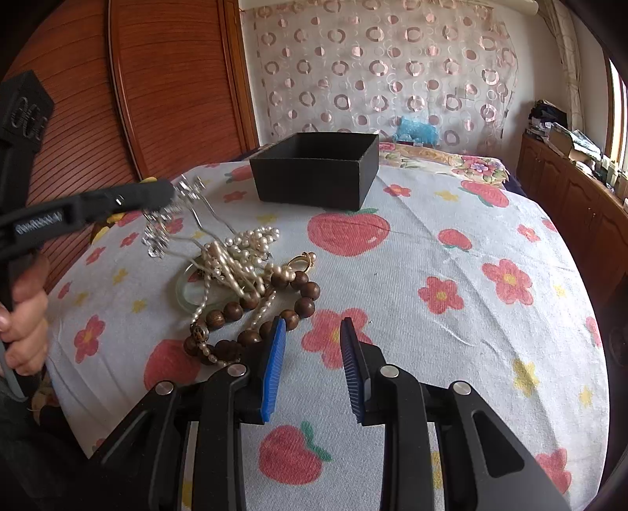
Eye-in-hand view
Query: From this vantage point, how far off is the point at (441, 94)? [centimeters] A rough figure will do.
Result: Depth: 138 centimeters.
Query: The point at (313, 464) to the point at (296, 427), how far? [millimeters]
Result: I'd say 23 millimeters.
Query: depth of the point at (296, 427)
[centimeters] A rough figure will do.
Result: It's about 11 centimeters away.
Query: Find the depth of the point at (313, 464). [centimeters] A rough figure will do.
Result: 9 centimeters or so.
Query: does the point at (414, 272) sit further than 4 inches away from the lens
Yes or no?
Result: yes
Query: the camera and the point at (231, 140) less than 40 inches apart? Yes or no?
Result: no
